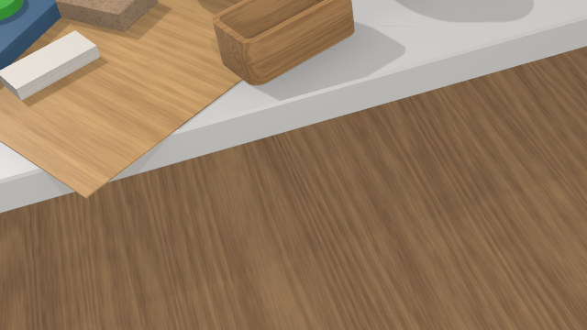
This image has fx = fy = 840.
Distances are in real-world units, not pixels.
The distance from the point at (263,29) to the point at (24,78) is 18.4 cm.
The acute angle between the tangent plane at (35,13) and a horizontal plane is 1 deg.
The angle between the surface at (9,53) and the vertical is 0 deg.
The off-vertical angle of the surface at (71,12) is 0 deg.
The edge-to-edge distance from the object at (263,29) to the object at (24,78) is 10.1 cm.
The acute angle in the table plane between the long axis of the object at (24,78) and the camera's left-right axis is 41 deg.
